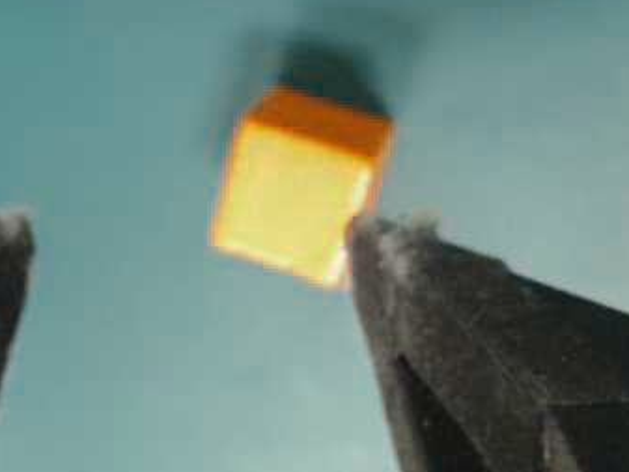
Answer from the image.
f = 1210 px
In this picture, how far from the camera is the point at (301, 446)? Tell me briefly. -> Looks like 269 mm.
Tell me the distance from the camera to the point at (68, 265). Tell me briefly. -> 259 mm.
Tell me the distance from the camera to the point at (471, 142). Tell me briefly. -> 227 mm, roughly.
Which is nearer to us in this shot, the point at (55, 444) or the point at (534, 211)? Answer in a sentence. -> It's the point at (534, 211).
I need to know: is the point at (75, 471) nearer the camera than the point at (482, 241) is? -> Nope
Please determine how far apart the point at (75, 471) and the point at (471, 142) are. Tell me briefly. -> Around 129 mm.
